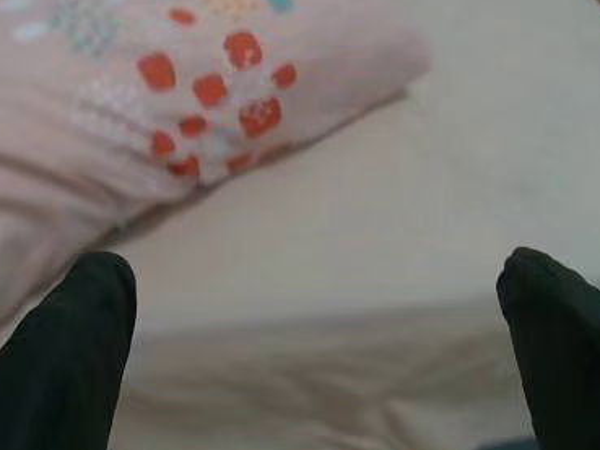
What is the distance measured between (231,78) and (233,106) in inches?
0.86

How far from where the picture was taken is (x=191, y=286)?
1.693 ft

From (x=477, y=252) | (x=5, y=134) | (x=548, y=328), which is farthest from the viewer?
(x=477, y=252)

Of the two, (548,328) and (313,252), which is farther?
(313,252)

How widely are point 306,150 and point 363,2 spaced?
0.149 meters

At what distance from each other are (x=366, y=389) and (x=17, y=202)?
32.3 cm

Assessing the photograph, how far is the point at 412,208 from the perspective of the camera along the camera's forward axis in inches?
24.07

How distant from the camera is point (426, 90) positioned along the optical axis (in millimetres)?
749

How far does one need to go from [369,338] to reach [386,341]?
1.5 cm

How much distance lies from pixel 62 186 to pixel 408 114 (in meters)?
0.398

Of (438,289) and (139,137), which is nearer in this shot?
(139,137)

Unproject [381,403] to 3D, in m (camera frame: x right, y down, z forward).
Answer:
(0.071, 0.157, 0.593)

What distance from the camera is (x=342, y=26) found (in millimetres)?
594

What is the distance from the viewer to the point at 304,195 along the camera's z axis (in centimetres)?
59.6

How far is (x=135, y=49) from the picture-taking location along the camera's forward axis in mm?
480

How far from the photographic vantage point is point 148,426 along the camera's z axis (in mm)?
532

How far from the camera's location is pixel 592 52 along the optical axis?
0.875m

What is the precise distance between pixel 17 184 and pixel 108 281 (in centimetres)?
36.0

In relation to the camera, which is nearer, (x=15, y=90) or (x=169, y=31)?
(x=15, y=90)

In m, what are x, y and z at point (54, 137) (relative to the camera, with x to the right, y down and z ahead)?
(-0.164, -0.059, 0.433)

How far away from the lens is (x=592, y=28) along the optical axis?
3.022 ft

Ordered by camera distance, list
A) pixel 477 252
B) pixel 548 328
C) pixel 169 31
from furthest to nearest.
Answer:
pixel 477 252
pixel 169 31
pixel 548 328

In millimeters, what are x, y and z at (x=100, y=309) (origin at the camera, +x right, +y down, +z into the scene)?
(-27, 11, 88)
